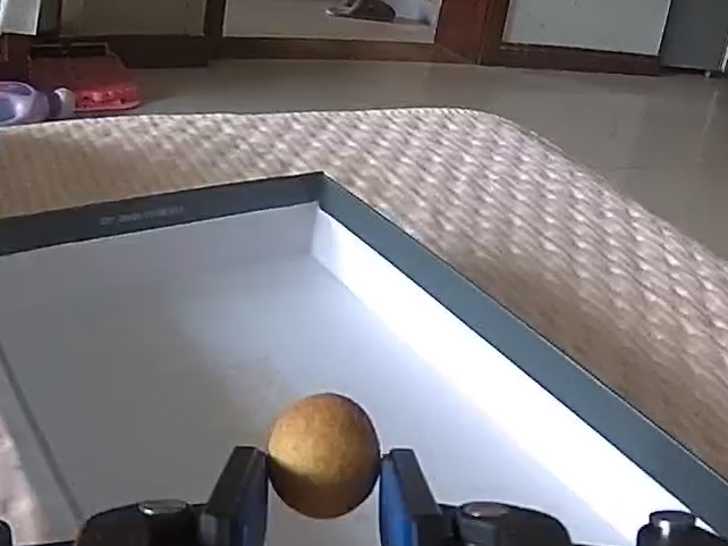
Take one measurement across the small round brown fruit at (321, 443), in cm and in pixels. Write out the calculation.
True size ≈ 2.3 cm
Endpoints: (314, 395), (334, 519)
Apparent size = √((334 - 314)² + (519 - 395)²) = 126 px
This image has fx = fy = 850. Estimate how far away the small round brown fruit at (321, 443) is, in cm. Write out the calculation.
Depth = focal length × true size / apparent size = 850 × 2.3 / 126 = 15.5 cm
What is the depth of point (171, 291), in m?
0.362
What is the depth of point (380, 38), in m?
2.823
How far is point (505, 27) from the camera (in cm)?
271.5
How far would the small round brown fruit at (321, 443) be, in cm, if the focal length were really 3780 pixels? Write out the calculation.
Depth = focal length × true size / apparent size = 3780 × 2.3 / 126 = 69.0 cm
